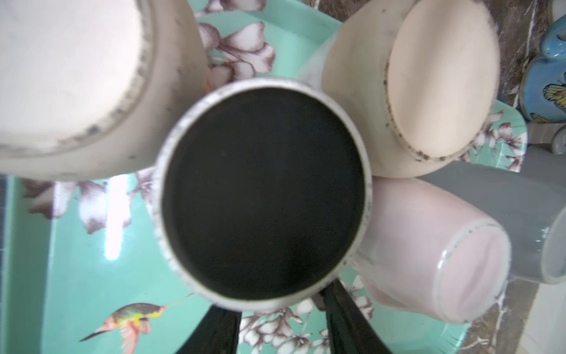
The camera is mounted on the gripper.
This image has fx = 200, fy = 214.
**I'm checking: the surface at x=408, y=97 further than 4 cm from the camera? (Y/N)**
Y.

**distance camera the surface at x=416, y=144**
Approximately 8.6 cm.

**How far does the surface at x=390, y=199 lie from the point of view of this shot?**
Approximately 11.8 cm.

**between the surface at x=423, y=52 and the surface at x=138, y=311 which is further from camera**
The surface at x=138, y=311.

